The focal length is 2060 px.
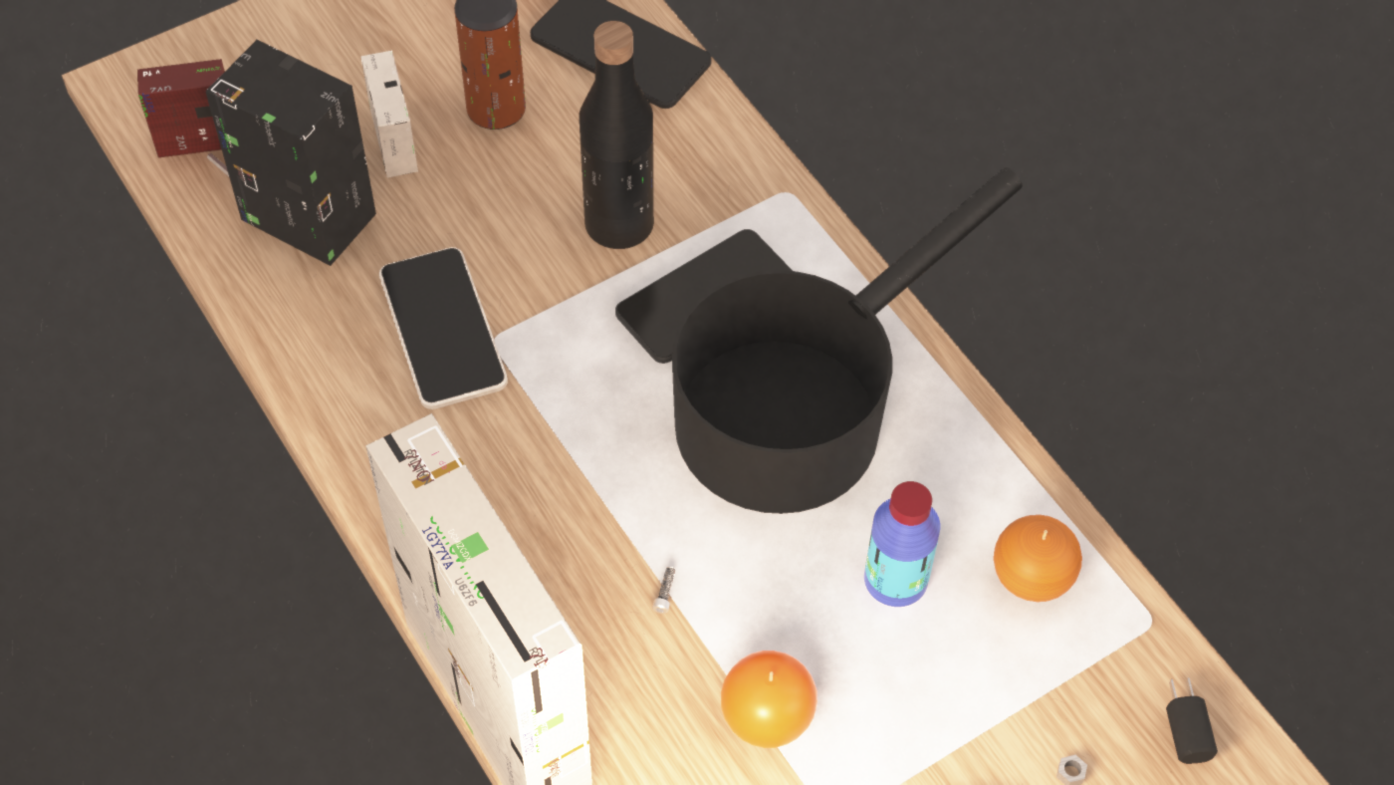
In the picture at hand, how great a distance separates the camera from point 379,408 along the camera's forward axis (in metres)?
1.667

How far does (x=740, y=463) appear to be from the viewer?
61.49 inches

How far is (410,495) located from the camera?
1323 mm

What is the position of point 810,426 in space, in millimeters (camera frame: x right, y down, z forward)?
(91, 28, 1655)

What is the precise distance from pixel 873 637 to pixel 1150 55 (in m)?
1.808

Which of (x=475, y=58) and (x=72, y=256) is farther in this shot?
(x=72, y=256)

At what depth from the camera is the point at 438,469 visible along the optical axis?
1.334 meters

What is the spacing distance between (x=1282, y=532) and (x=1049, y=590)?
1.239 meters

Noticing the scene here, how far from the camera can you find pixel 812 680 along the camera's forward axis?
4.871 ft

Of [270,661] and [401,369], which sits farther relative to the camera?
[270,661]

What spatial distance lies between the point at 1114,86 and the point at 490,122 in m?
1.528

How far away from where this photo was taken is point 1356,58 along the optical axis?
3131 millimetres

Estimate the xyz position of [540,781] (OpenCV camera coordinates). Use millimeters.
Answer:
(-106, 263, 1393)

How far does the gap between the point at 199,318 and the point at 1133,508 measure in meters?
1.291

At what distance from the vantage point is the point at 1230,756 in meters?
1.509

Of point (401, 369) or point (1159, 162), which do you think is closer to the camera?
point (401, 369)

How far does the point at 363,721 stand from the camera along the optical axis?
250.9cm

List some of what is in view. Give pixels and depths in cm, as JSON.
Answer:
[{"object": "box", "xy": [481, 612], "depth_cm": 127.7}]
